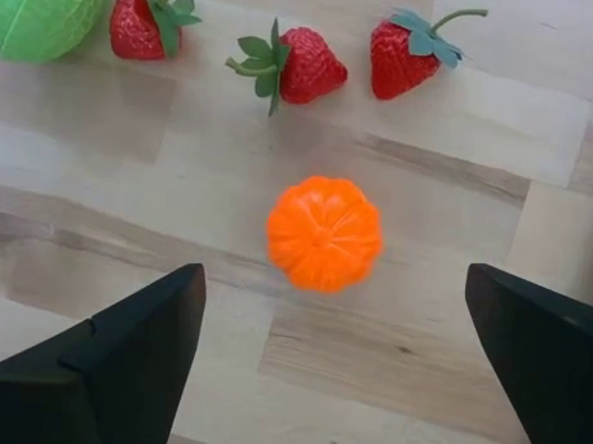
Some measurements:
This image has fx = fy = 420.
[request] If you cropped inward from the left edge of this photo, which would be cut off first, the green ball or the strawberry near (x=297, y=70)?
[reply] the green ball
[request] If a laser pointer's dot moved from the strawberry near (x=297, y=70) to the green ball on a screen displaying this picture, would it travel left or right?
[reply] left
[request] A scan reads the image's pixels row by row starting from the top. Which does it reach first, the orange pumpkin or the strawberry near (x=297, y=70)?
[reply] the strawberry
